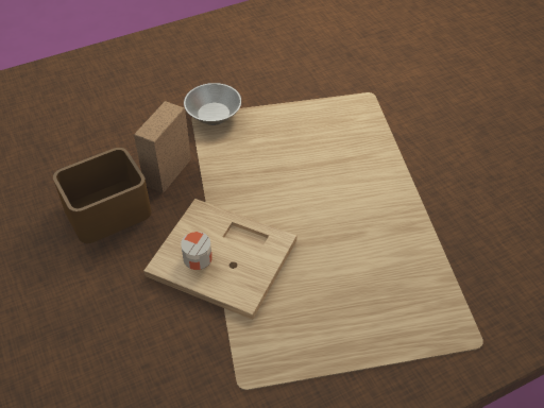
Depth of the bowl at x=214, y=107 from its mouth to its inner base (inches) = 0.8
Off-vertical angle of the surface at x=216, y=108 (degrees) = 89
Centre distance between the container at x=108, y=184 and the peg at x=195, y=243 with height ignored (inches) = 5.8
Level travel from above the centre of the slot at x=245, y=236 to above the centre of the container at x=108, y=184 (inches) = 7.2
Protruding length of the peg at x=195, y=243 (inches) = 1.1
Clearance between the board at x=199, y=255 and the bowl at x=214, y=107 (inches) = 5.0
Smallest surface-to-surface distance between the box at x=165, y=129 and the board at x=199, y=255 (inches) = 1.9
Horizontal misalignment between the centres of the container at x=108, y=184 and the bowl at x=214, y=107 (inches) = 8.5
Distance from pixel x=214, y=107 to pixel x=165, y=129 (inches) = 6.5
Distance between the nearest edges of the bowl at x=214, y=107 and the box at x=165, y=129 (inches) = 1.8
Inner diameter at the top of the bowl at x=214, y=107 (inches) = 3.0
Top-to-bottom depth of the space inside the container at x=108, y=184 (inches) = 2.3
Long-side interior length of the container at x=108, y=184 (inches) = 3.5
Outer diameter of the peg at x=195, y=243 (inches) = 1.3
